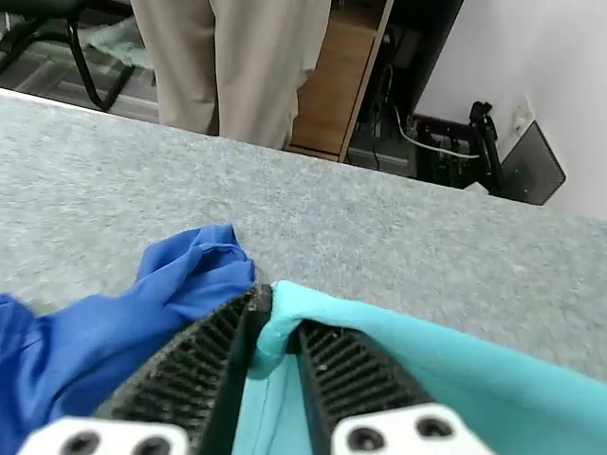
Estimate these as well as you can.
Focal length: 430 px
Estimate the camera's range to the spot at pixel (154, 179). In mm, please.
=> I'd say 473 mm.
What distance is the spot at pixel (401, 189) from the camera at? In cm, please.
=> It's roughly 49.1 cm from the lens.
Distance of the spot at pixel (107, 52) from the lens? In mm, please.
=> 1654 mm.
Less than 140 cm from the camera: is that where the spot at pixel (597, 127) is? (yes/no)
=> Yes
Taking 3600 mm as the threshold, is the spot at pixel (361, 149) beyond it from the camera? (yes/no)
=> No
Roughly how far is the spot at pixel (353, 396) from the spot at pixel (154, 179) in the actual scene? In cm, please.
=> About 42.8 cm, straight-line.
